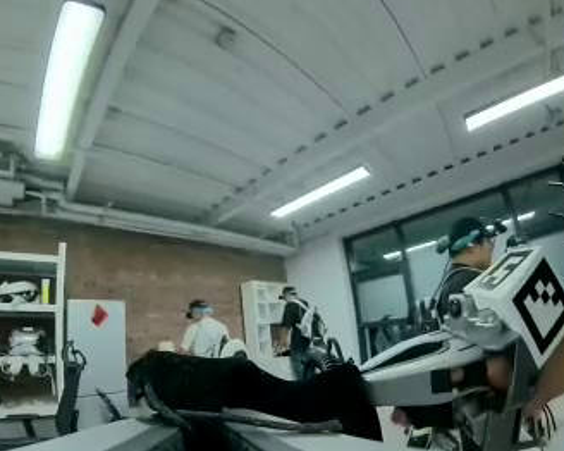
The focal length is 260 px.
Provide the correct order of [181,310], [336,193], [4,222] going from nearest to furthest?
[4,222] → [181,310] → [336,193]

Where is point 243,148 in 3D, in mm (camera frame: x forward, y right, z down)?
(2614, -360, -770)

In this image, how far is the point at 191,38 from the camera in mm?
1486

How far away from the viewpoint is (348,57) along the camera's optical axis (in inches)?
74.39

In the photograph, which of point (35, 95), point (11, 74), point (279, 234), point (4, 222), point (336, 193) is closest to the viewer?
point (11, 74)

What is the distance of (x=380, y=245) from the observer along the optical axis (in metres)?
4.356

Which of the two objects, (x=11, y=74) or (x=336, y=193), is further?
(x=336, y=193)

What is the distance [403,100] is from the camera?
219.9 cm

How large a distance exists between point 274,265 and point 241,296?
1.056 meters

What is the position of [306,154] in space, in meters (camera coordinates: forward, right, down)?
(2.753, 0.264, -0.723)

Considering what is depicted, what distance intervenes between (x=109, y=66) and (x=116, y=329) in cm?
202.4

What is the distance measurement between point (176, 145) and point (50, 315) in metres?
2.021

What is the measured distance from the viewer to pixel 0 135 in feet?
4.352

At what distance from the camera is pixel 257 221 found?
4.204 m

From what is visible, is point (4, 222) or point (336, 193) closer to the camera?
point (4, 222)

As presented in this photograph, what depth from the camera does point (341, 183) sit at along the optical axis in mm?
2830

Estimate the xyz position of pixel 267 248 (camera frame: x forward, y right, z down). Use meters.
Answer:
(4.230, -0.226, 0.368)

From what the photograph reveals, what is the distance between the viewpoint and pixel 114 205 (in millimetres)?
2880

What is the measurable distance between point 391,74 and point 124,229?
3.123 metres

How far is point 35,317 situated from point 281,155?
2.987m

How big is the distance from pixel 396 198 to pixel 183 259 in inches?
128.56

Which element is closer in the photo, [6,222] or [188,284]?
[6,222]

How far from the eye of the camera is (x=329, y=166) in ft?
10.465
